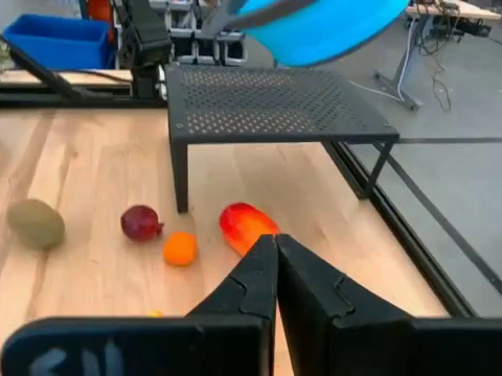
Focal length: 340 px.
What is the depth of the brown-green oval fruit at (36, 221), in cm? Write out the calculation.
Real span ≈ 5.8 cm
Endpoints: (36, 200), (36, 247)
Span in the image = 247 − 200 = 47 px
Depth = focal length × real span / span in the image = 340 × 5.8 / 47 = 42.0 cm
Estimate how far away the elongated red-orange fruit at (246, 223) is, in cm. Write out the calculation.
Real span ≈ 5.9 cm
Endpoints: (225, 237), (263, 213)
Span in the image = √((263 − 225)² + (237 − 213)²) = 45 px
Depth = focal length × real span / span in the image = 340 × 5.9 / 45 = 44.6 cm
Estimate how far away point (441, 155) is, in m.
2.397
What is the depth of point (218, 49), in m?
2.277
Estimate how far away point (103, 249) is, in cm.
43.5
